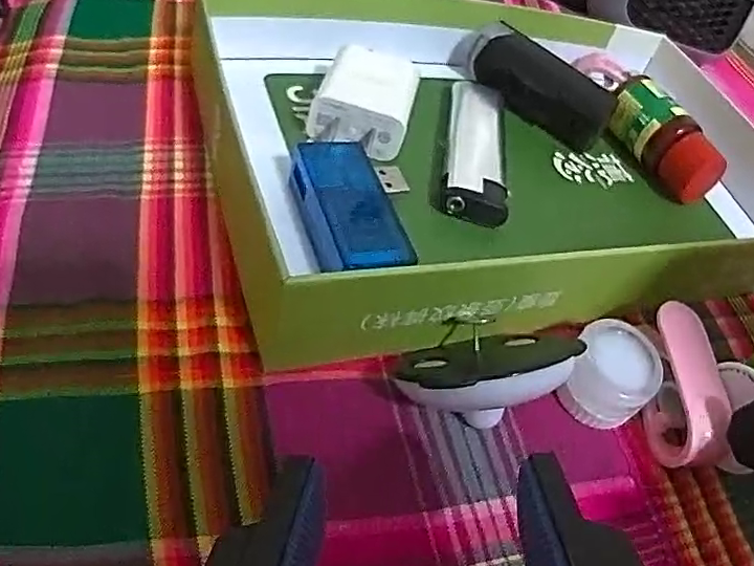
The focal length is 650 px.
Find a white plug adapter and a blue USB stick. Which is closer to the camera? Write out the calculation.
White plug adapter: pixel (367, 92), depth ≈ 20.8 cm
Blue USB stick: pixel (350, 215), depth ≈ 17.4 cm
Compare the depths: 17.4 < 20.8
Answer: blue USB stick
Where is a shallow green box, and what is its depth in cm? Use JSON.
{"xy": [257, 30], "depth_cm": 22.7}
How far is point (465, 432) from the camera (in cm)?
16.3
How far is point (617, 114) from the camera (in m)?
0.265
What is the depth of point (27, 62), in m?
0.202
